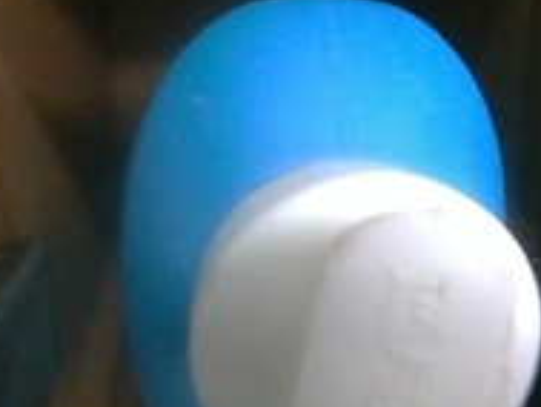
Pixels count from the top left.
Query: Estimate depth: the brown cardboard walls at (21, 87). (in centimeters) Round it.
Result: 12cm
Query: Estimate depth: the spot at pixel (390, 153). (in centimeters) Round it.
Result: 7cm
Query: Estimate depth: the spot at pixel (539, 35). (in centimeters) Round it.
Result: 11cm
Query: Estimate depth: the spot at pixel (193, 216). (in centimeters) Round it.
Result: 7cm
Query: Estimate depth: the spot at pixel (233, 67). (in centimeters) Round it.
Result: 7cm
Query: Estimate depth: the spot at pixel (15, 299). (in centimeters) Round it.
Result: 8cm
